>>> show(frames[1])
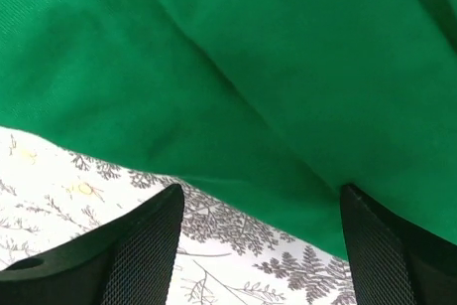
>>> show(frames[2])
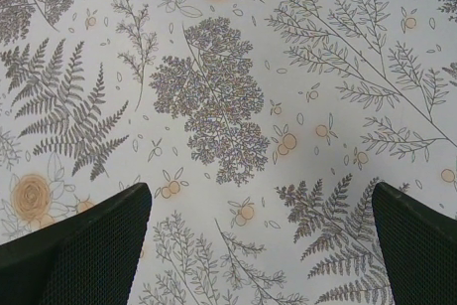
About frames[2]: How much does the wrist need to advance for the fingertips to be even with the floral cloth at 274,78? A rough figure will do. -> About 0.14 m
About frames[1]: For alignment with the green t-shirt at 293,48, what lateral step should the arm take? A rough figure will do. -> Right by 0.01 m
